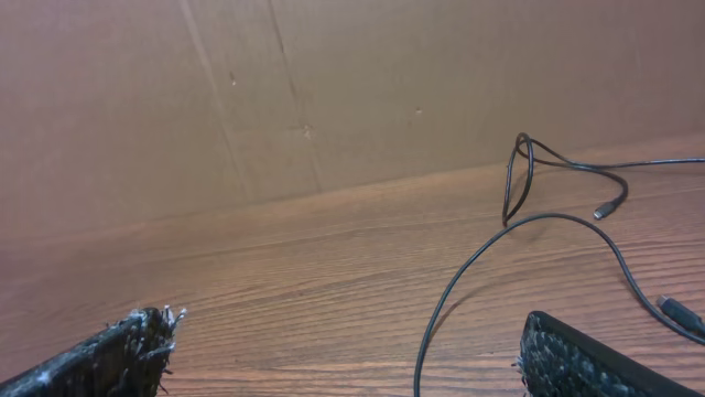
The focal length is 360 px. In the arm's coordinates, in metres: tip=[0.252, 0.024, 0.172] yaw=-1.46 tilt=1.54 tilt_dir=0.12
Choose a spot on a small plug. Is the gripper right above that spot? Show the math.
Small plug: at (681, 314)
Spot straight below the gripper: below the picture
Gap right in the picture ≈ 0.214 m
Gap up in the picture ≈ 0.132 m
Picture right, in the arm's axes = (cos(yaw), sin(yaw)) = (cos(-1.46), sin(-1.46)) = (0.111, -0.994)
Picture up, in the arm's axes = (-sin(yaw), cos(yaw)) = (0.994, 0.111)
Move = gap right * picture right + gap up * picture up = 0.214 * (0.111, -0.994) + 0.132 * (0.994, 0.111) = (0.155, -0.198) m
Target = tip + move = (0.252, 0.024) + (0.155, -0.198) = (0.407, -0.174) m
Length of the move = sqrt(0.155^2 + (-0.198)^2) = 0.251 m
Lined up (within 0.02 m)? 0.251 >= 0.02, so no
